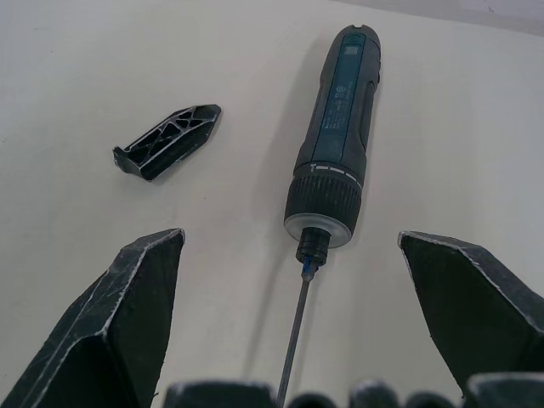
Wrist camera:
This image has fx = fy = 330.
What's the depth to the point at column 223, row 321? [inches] 5.7 inches
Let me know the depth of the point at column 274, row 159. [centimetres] 19.2 centimetres
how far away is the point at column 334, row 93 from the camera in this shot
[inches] 7.6 inches
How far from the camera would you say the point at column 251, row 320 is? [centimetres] 14.5 centimetres
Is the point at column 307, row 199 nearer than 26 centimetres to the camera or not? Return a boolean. true
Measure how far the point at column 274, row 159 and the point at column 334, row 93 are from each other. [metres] 0.052 metres
